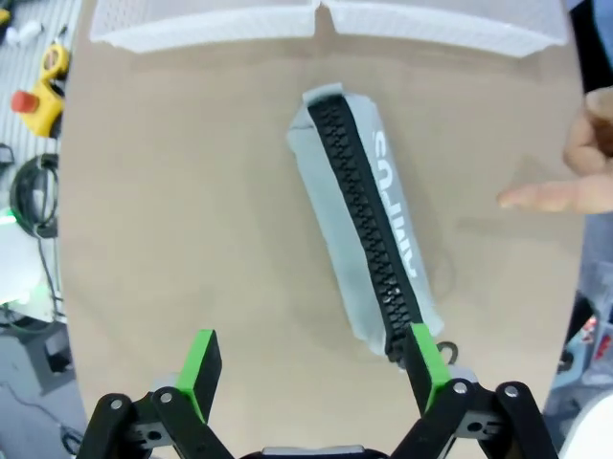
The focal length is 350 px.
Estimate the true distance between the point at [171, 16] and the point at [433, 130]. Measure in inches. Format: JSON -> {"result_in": 11.7}
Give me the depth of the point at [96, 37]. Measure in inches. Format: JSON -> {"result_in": 9.4}
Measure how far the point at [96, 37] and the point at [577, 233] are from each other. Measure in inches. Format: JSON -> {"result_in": 20.1}
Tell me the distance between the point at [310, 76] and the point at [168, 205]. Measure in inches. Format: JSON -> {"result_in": 7.3}
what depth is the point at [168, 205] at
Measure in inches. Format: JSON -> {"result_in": 12.9}
